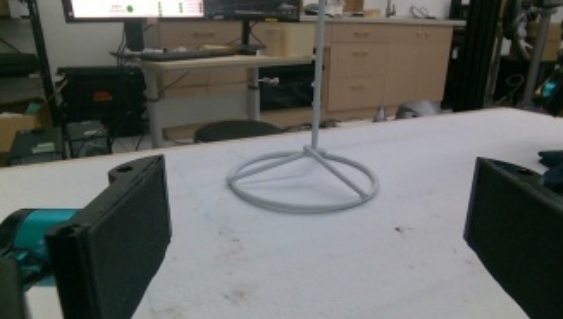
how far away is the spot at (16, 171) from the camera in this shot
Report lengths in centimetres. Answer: 35.2
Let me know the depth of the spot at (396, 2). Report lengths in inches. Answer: 133.5
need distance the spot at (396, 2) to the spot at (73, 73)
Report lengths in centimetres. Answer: 274.6
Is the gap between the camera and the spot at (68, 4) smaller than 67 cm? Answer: No
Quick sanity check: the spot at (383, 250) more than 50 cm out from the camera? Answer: No
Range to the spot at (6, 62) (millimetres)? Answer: 2258
